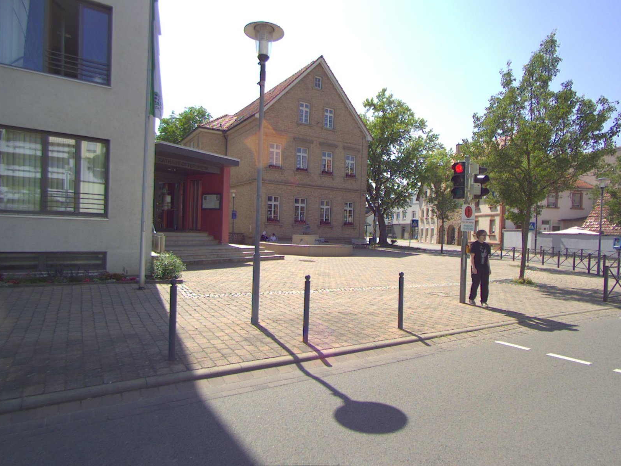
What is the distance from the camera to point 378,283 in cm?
1102

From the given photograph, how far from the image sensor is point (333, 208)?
33863mm

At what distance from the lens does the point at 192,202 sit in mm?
18717

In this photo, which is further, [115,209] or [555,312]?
[115,209]

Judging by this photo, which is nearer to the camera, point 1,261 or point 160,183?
point 1,261

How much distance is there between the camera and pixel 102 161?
9.83m

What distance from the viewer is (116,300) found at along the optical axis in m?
6.93

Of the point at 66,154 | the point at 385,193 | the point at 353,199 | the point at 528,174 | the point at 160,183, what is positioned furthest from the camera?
the point at 385,193

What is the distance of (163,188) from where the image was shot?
1810 cm

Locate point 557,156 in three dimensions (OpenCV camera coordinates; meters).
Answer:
(7.21, -2.14, 11.21)

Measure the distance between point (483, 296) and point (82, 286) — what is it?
8676mm

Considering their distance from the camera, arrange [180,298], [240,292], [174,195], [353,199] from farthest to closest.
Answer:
[353,199]
[174,195]
[240,292]
[180,298]

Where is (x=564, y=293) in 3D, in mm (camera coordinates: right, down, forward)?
(7000, 1596, 10586)

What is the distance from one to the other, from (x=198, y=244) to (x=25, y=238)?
6.50m

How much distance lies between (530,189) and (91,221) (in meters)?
13.2

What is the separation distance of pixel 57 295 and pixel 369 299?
6131 millimetres

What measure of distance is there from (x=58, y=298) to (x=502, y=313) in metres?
8.32

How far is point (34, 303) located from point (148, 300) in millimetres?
1761

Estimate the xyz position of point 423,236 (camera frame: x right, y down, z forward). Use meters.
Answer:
(19.82, 0.56, 67.38)

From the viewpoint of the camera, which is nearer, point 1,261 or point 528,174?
point 1,261

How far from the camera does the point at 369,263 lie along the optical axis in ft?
55.7

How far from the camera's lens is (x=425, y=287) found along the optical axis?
418 inches

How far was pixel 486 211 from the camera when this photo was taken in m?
46.2
